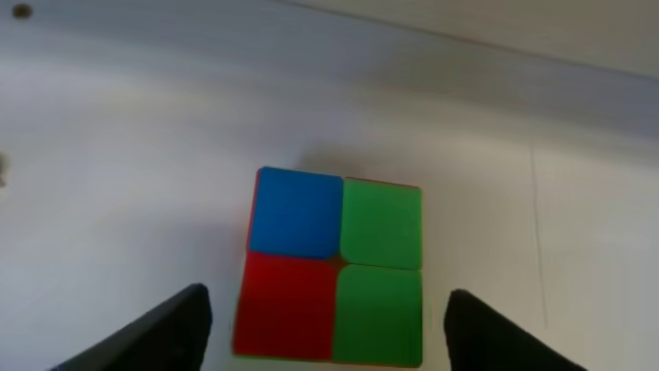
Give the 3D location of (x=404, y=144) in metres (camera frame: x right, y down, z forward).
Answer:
(0.037, -0.021, 0.164)

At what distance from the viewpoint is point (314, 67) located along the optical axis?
0.167m

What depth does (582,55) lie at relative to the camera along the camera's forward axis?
183 millimetres

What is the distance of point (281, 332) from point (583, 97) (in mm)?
209

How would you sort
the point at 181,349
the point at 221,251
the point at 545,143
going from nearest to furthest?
1. the point at 181,349
2. the point at 221,251
3. the point at 545,143

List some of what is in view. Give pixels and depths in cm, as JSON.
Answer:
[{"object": "cube", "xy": [335, 269], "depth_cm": 9.4}]

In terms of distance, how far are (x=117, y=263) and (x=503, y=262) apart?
164 mm

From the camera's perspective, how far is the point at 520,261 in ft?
0.516

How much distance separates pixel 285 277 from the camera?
9.1 cm

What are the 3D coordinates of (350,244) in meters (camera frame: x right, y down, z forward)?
(0.007, 0.016, 0.097)

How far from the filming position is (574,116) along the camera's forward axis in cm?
18.7

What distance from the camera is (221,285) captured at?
0.132 metres

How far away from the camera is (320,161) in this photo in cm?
15.5

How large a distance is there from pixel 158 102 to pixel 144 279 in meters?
0.077

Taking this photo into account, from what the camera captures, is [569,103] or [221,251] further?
[569,103]

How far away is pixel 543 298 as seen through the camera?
0.154 metres

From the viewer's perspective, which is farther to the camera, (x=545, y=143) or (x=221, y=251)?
(x=545, y=143)
